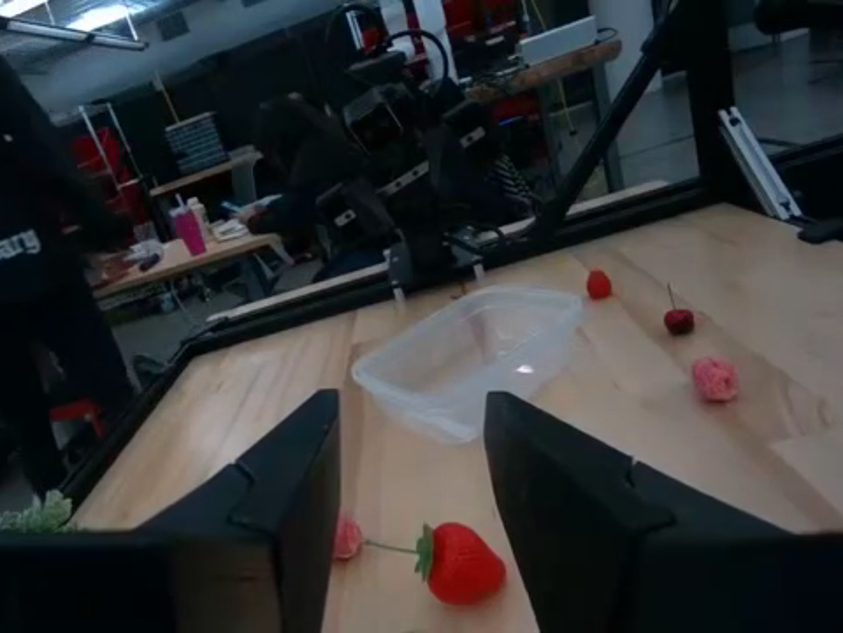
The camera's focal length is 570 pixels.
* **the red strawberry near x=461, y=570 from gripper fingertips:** 21.0 centimetres
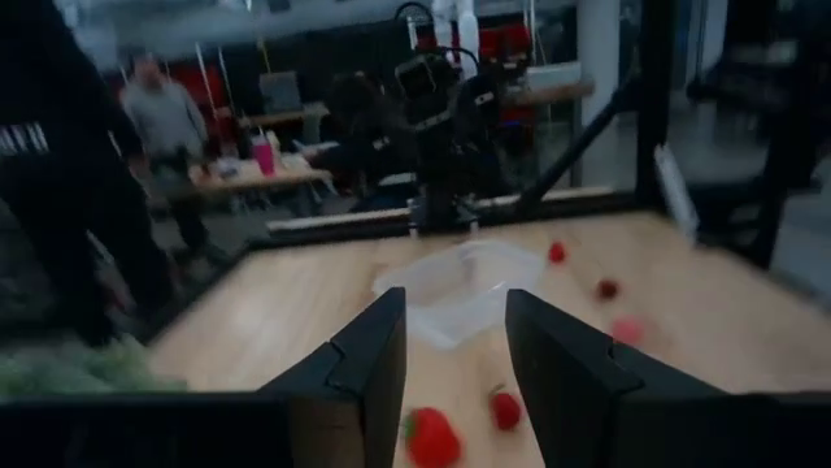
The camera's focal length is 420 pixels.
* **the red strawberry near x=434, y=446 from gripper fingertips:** 21.7 centimetres
